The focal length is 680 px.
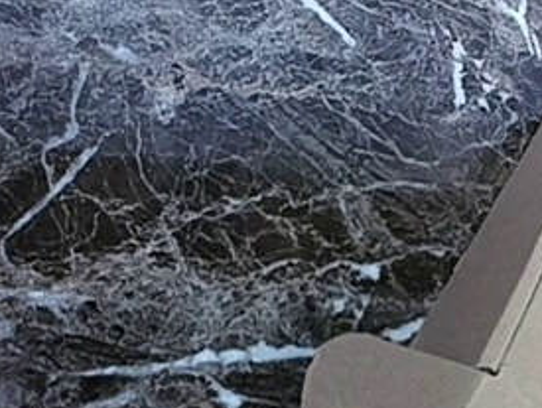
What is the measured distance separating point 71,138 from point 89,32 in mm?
45

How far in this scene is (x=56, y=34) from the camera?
237 millimetres

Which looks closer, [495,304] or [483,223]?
[495,304]

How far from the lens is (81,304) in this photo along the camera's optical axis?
0.669 ft

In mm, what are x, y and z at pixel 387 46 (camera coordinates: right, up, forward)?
(50, 70, 291)

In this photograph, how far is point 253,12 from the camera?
0.272 m

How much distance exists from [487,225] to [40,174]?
0.540 feet

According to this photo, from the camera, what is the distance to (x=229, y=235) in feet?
0.755

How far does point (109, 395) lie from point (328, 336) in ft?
0.253

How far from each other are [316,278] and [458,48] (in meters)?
0.143

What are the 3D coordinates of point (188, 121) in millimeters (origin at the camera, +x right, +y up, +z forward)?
(-30, 30, 242)

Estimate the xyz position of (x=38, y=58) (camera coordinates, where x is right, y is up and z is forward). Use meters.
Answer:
(-0.084, 0.052, 0.231)

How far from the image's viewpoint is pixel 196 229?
0.227m

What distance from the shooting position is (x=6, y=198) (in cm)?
20.9

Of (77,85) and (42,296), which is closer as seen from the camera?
(42,296)

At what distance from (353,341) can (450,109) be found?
5.22 inches

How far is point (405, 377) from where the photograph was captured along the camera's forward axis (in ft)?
0.607

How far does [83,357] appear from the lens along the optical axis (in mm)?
198

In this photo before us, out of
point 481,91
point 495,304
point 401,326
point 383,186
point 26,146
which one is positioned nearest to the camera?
point 495,304

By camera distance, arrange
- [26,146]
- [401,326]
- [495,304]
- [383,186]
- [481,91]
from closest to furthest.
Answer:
[495,304] → [26,146] → [401,326] → [383,186] → [481,91]

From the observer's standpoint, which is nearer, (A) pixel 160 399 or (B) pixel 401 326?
(A) pixel 160 399

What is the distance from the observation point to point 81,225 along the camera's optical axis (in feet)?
0.702

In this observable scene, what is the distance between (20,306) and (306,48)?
5.98 inches
